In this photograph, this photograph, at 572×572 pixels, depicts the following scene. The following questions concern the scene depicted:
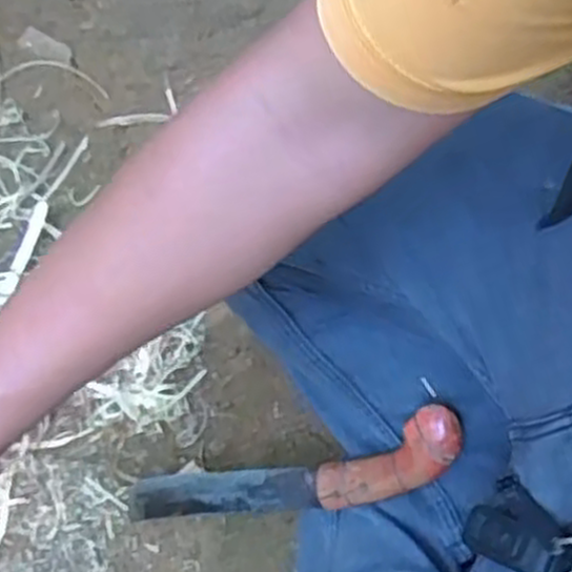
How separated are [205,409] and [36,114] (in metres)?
0.41

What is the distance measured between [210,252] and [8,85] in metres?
0.74

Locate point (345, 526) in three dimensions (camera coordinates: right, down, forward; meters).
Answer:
(0.048, 0.187, 0.661)

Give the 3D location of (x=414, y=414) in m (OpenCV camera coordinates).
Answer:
(0.097, 0.095, 0.619)

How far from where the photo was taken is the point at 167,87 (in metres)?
0.97

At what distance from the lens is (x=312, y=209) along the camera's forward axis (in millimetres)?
395

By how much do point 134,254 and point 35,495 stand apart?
520mm

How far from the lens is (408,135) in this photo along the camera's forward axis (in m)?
0.37

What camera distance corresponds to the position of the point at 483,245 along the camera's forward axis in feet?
1.78

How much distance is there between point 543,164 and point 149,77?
573 mm

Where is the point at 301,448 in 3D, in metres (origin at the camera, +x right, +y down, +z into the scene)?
(0.017, 0.153, 0.805)

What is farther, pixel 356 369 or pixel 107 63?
pixel 107 63

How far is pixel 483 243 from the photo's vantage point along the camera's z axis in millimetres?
544

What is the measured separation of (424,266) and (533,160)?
0.332 ft

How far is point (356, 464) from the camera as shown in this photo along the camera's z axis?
63.8 cm

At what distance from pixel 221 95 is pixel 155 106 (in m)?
0.63

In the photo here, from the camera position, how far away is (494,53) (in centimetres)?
31.1

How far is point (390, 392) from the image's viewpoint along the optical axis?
0.62 metres

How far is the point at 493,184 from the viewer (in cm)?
53.6
